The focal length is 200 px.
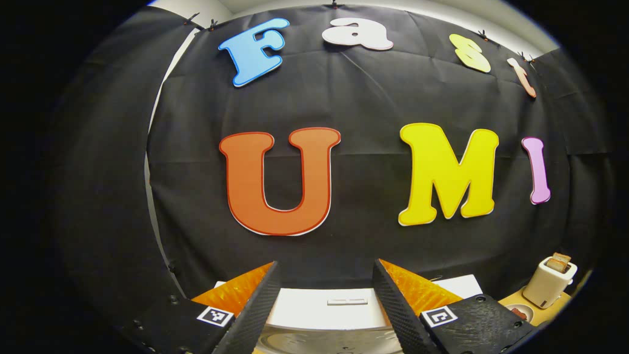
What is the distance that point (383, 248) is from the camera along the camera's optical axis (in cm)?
43.6

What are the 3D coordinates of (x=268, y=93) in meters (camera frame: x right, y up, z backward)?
(-0.132, 0.266, -0.484)

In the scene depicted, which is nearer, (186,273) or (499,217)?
(499,217)

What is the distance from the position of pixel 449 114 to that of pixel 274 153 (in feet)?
1.62

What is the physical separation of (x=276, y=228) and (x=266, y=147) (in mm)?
232

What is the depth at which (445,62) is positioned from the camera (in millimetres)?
416

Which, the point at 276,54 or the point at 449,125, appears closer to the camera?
the point at 449,125

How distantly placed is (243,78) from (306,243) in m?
0.57

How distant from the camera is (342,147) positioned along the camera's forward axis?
0.46 meters

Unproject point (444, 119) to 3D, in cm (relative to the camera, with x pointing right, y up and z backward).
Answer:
(34.6, 18.8, -41.7)

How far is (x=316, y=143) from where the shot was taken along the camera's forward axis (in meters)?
0.46

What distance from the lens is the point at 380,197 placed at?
17.43 inches

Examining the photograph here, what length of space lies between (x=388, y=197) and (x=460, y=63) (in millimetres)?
602

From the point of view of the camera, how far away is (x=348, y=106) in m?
0.46

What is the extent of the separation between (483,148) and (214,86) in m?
0.85

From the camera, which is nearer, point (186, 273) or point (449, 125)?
point (449, 125)

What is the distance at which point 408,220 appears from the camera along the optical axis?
43.3 centimetres

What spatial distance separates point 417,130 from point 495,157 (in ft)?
0.97

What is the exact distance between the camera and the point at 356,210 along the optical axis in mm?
449

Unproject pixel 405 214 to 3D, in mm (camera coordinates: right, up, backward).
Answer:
(225, -106, -435)

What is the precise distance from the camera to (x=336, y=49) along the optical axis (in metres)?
0.47
